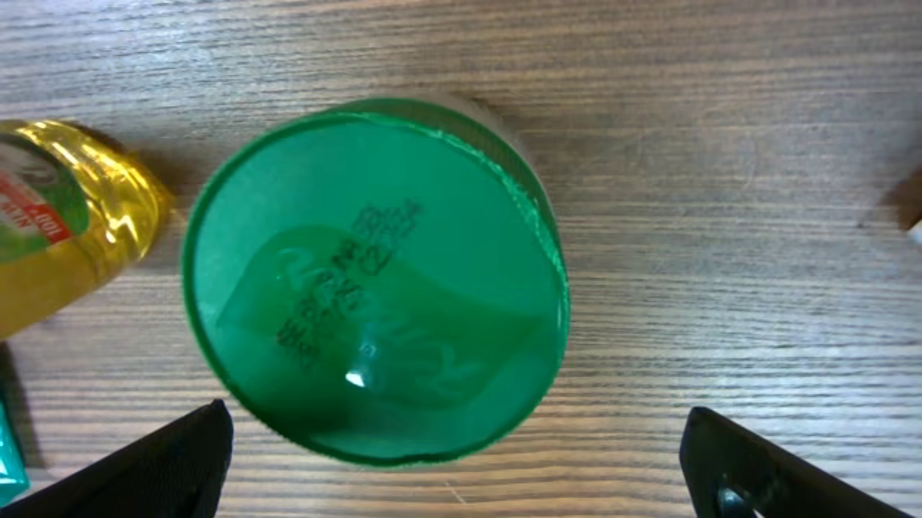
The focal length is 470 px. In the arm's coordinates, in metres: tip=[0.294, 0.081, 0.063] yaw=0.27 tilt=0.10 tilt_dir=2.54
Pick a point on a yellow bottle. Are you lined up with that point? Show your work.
Yellow bottle: at (84, 202)
Going straight down, the gripper lands at: (455, 429)
Offset right in the picture ≈ -0.116 m
Offset up in the picture ≈ 0.032 m
Picture right, in the arm's axes = (cos(yaw), sin(yaw)) = (cos(0.27), sin(0.27)) = (0.964, 0.267)
Picture up, in the arm's axes = (-sin(yaw), cos(yaw)) = (-0.267, 0.964)
Move = offset right · picture right + offset up · picture up = -0.116 · (0.964, 0.267) + 0.032 · (-0.267, 0.964) = (-0.120, 0.000) m
New position = tip + move = (0.294, 0.081) + (-0.120, 0.000) = (0.174, 0.081) m
Distance to move = √((-0.120)² + 0.000²) = 0.120 m
Lined up (within 0.02 m)? 0.120 ≥ 0.02, so no
